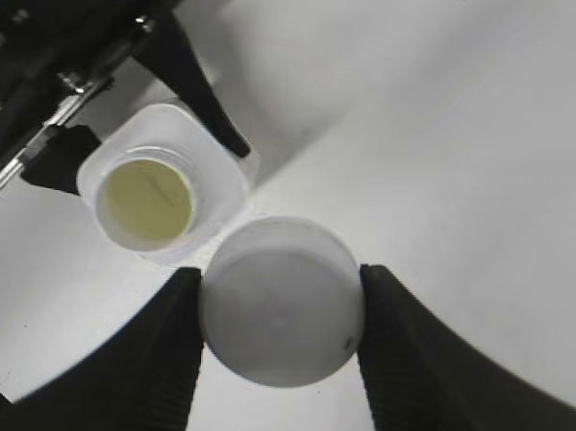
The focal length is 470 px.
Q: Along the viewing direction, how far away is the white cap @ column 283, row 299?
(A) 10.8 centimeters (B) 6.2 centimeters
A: (A)
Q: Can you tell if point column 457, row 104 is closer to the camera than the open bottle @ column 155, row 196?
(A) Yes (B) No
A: (B)
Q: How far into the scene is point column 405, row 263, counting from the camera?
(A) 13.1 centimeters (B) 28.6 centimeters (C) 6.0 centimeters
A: (B)
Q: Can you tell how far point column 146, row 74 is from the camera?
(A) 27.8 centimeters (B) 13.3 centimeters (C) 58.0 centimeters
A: (A)
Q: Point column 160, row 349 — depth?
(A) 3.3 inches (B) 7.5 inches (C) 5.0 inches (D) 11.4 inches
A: (A)
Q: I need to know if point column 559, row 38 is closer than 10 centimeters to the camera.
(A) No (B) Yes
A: (A)
